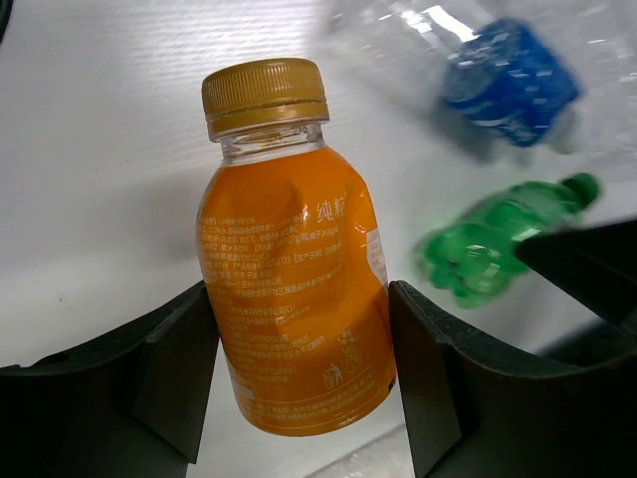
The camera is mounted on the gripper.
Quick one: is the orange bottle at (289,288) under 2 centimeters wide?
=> no
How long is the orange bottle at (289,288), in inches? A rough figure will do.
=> approx. 4 inches
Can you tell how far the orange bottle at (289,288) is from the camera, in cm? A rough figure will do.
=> approx. 11 centimeters
